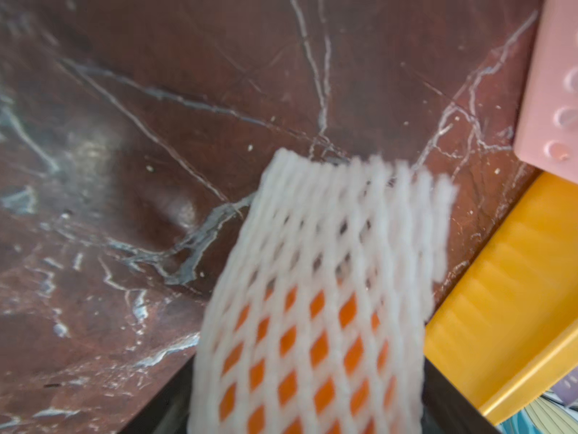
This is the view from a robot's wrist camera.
Q: Is the gripper more to the left than the yellow tray at 549,291 is?
(a) No
(b) Yes
A: (b)
